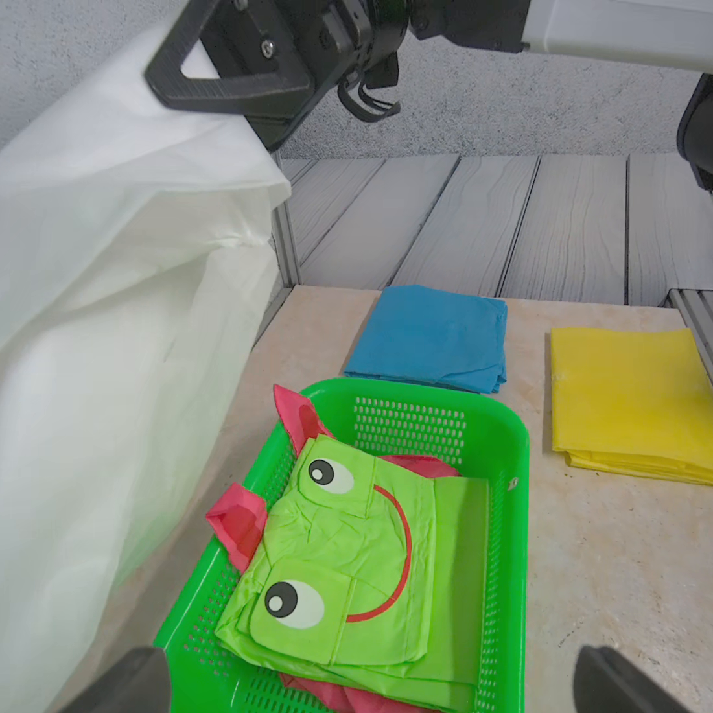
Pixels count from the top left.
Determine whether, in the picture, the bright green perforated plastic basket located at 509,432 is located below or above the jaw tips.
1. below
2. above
2

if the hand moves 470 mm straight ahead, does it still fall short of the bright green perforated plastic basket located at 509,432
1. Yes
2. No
2

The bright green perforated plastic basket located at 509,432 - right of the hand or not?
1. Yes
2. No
1

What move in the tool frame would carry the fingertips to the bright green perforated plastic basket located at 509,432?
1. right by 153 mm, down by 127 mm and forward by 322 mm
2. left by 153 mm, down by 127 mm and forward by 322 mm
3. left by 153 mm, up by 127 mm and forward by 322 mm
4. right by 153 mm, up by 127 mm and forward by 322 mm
1

